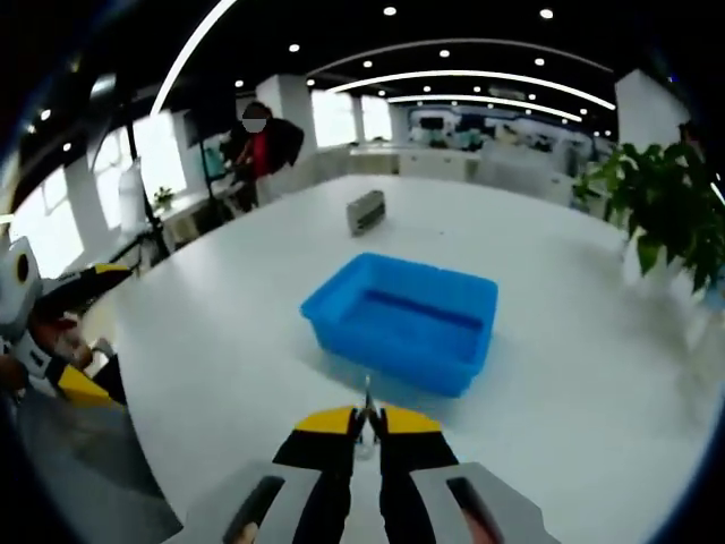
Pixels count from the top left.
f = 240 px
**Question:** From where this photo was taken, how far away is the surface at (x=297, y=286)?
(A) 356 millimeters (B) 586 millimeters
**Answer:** (A) 356 millimeters

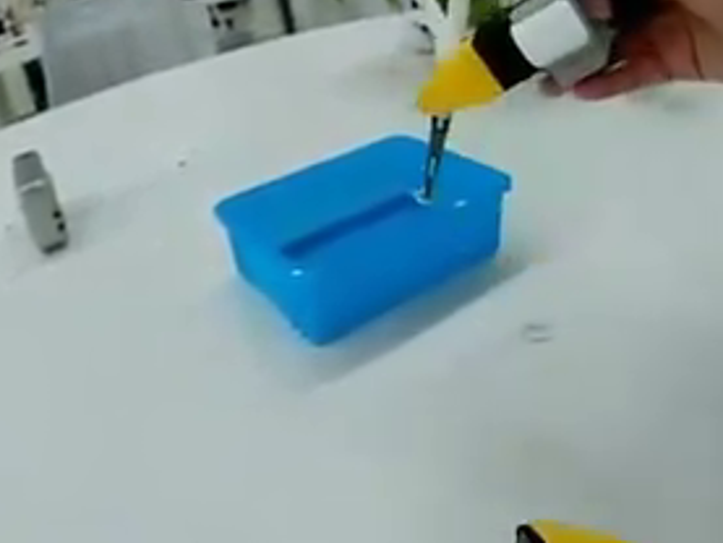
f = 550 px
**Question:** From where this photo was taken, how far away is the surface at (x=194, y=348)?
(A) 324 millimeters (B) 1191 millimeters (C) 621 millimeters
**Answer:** (A) 324 millimeters

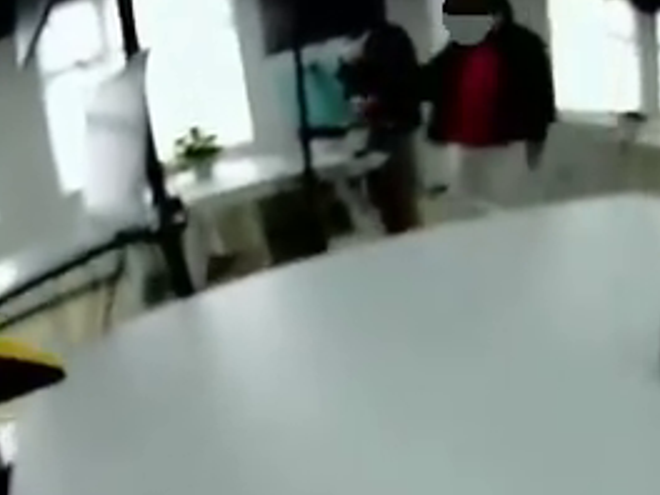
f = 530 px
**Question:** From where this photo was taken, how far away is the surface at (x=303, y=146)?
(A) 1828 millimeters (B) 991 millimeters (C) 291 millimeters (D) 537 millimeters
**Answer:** (A) 1828 millimeters

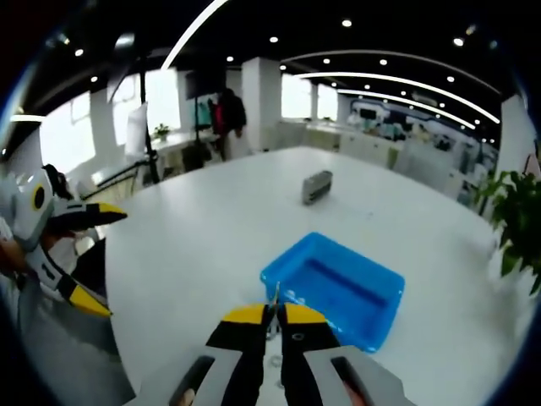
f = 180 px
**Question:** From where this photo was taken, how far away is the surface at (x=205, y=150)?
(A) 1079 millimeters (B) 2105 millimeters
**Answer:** (B) 2105 millimeters

